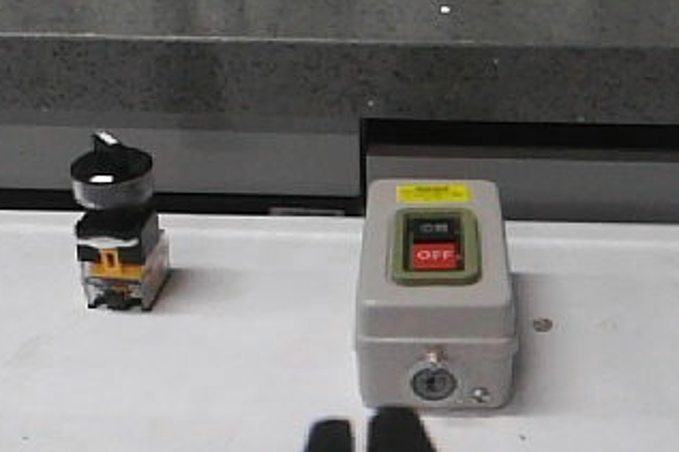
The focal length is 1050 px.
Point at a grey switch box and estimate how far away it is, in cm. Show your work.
Location: (433, 296)
Edge pixels: (356, 294), (515, 294)
Apparent span = 515 - 356 = 159 px
Real span ≈ 5.8 cm
Depth = focal length · real span / apparent span = 1050 · 5.8 / 159 = 38.3 cm
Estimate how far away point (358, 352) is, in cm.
39.1
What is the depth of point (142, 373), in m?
0.427
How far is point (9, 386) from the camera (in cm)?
42.0
